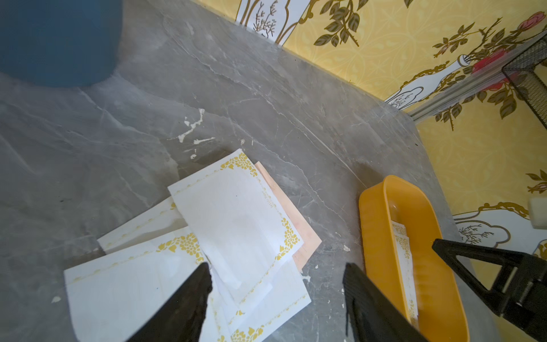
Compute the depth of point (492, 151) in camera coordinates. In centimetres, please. 56.9
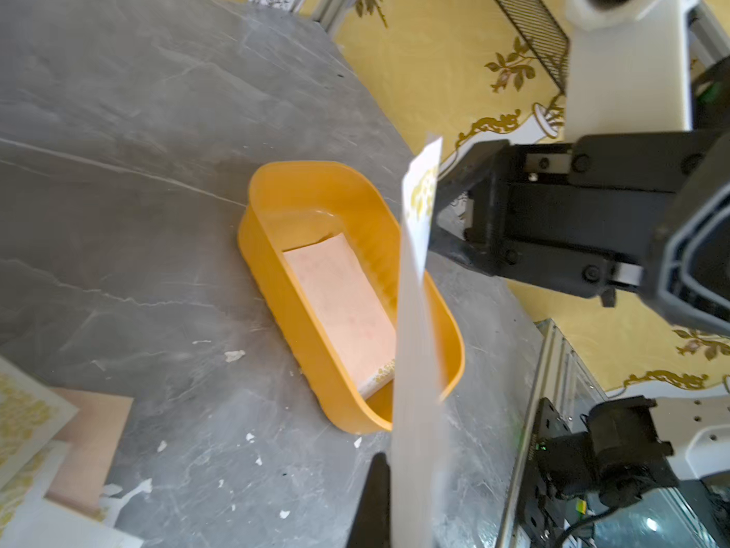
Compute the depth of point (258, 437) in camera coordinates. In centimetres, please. 25.9
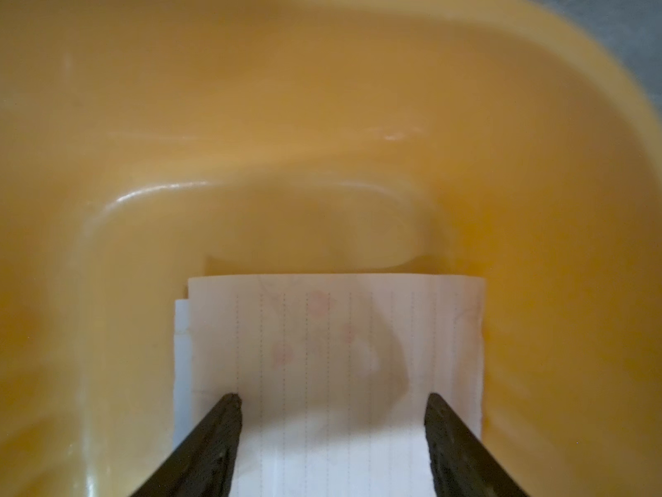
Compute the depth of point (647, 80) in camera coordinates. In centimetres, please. 13.6
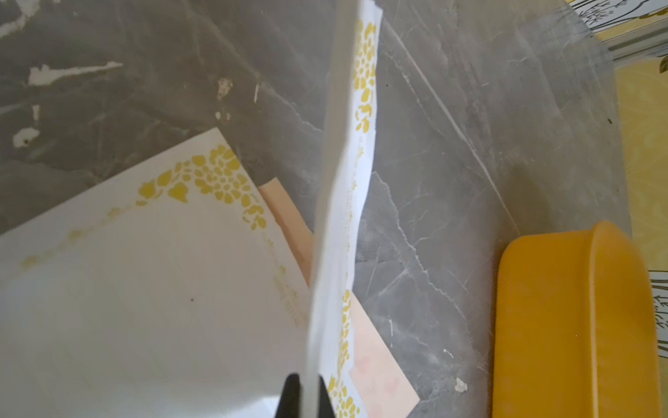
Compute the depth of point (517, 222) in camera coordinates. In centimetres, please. 32.2
